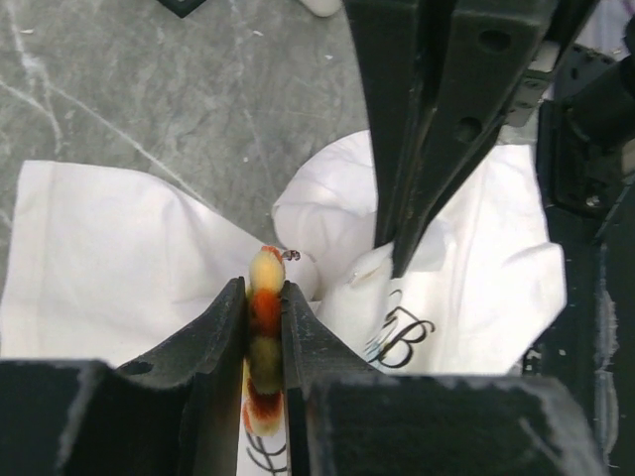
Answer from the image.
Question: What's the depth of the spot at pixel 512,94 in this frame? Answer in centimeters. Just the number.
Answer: 15.2

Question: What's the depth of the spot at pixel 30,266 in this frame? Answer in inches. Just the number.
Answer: 10.4

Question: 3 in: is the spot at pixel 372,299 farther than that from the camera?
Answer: Yes.

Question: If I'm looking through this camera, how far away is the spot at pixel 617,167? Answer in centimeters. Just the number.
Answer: 42.3

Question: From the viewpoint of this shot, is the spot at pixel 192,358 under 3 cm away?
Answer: No.

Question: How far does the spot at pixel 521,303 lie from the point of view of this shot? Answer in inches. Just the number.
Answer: 13.7

